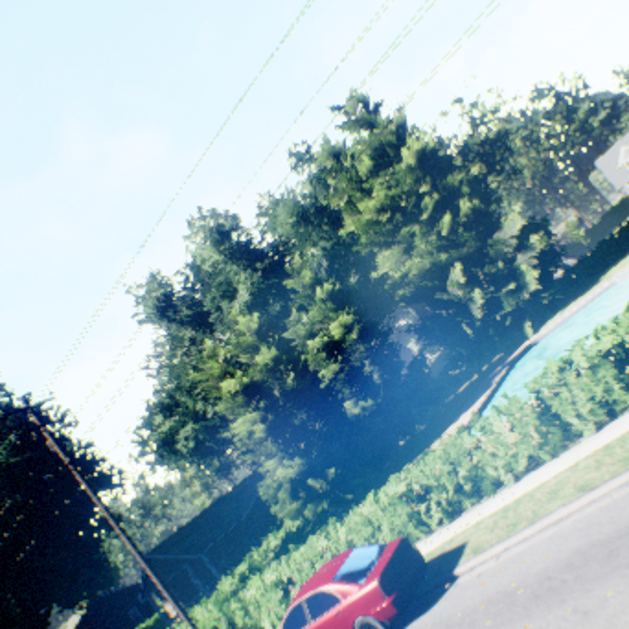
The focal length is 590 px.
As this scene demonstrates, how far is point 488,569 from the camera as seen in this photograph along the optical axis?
1085 centimetres

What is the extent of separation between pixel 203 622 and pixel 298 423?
624 inches

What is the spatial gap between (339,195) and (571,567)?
4374cm

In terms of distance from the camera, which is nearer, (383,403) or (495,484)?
(495,484)

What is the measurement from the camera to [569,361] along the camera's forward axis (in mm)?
13364

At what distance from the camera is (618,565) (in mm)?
7632

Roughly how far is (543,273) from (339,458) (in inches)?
1022

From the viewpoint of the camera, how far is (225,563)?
47.8 metres

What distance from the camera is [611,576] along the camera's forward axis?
7526 mm

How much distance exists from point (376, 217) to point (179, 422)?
25164 millimetres

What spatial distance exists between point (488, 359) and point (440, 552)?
43.9m

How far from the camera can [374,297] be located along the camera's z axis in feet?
232

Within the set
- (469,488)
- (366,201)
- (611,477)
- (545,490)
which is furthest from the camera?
(366,201)

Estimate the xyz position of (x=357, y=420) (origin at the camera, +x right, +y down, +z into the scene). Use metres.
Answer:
(2.91, 6.97, 37.96)

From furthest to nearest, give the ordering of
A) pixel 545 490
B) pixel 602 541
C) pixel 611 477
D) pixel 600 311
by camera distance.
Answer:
pixel 600 311 > pixel 545 490 > pixel 611 477 > pixel 602 541

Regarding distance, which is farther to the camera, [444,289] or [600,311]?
[444,289]

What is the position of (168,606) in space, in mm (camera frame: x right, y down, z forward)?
(-13178, 26633, 52740)

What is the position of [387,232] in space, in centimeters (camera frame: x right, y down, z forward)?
(612, -662, 4870)

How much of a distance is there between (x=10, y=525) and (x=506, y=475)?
30.8 metres

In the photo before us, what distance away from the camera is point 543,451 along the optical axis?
44.0 feet

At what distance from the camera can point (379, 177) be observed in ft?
161

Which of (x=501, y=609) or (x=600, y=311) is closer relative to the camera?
(x=501, y=609)

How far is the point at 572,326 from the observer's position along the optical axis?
3930cm
